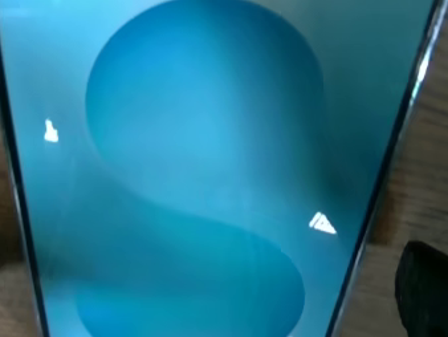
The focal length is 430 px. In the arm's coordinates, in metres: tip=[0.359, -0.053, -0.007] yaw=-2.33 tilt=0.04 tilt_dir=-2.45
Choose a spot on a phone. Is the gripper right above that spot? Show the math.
Phone: at (212, 1)
Where the gripper would land: (192, 261)
Gap right in the picture: about 0.003 m
Gap up in the picture: about 0.058 m
Picture right, in the arm's axes = (cos(yaw), sin(yaw)) = (cos(-2.33), sin(-2.33)) = (-0.688, -0.725)
Picture up, in the arm's axes = (-sin(yaw), cos(yaw)) = (0.725, -0.688)
Move = gap right * picture right + gap up * picture up = 0.003 * (-0.688, -0.725) + 0.058 * (0.725, -0.688) = (0.040, -0.042) m
Goal = tip + move = (0.359, -0.053) + (0.040, -0.042) = (0.399, -0.095) m
Distance to move = sqrt(0.040^2 + (-0.042)^2) = 0.058 m
Lined up (within 0.02 m)? 0.058 >= 0.02, so no
